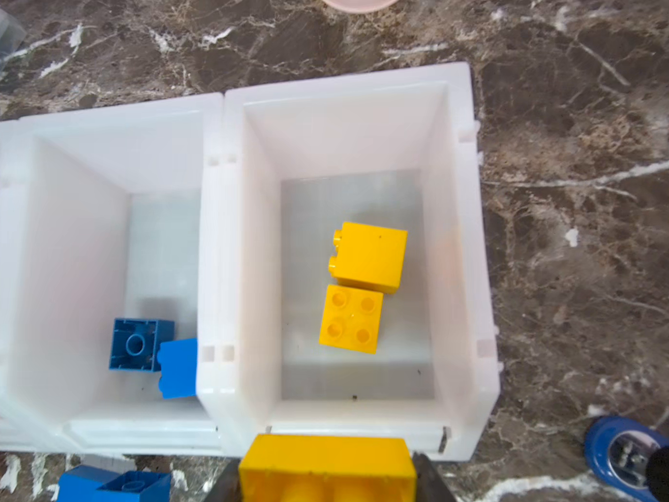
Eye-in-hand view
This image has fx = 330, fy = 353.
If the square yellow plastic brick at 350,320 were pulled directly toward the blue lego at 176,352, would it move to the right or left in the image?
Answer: left
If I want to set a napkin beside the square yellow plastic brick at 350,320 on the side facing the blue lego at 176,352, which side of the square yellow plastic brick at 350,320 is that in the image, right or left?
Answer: left
